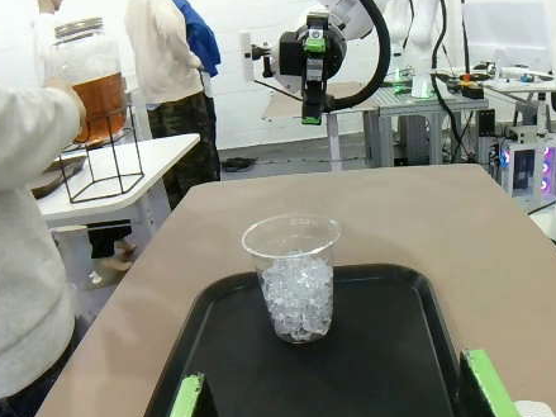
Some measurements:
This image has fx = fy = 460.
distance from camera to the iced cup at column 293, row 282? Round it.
40 centimeters
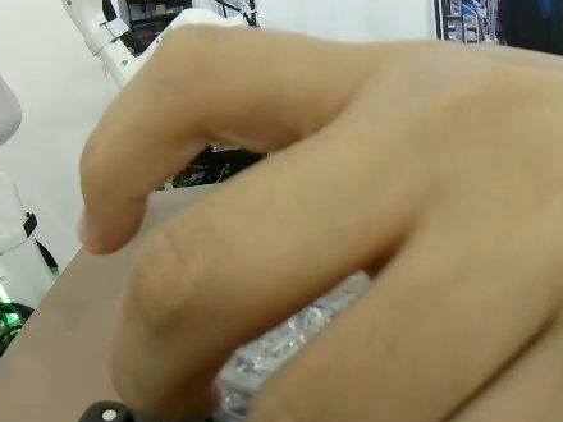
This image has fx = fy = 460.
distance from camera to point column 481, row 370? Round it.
6 centimeters
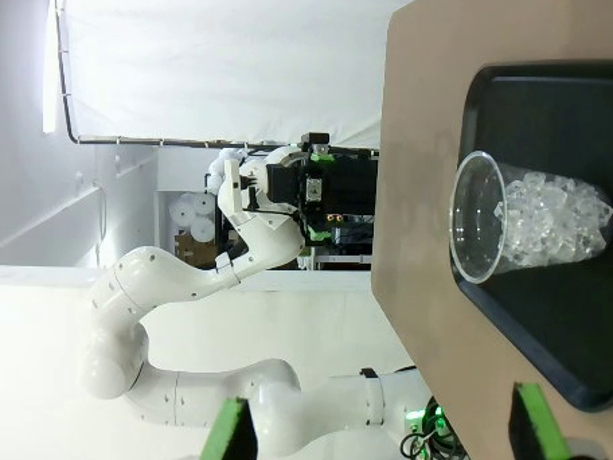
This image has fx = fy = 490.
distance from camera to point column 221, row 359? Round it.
188 centimeters
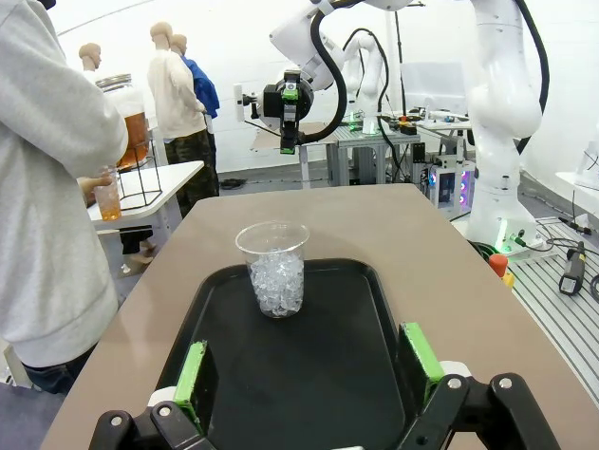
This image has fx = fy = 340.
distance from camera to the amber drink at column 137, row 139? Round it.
86 centimeters
